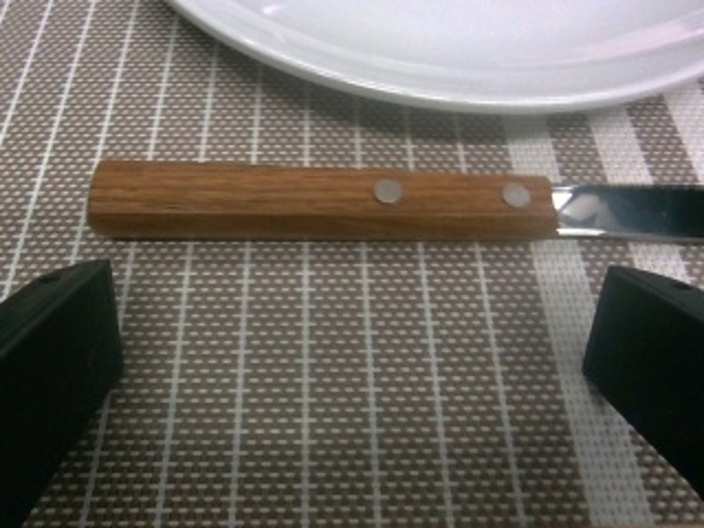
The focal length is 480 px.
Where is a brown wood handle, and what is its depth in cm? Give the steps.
Position in the image: (157, 199)
Opposite edges: (89, 200), (551, 200)
Size in the image = 551 - 89 = 462 px
Real size ≈ 9.6 cm
Distance = focal length · real size / size in the image = 480 · 9.6 / 462 = 10.0 cm
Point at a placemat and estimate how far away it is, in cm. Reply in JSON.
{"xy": [355, 390], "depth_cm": 9.2}
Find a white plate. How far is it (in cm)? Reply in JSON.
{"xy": [467, 56], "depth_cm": 12.9}
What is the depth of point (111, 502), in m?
0.083
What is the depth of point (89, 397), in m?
0.074
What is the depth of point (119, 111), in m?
0.122
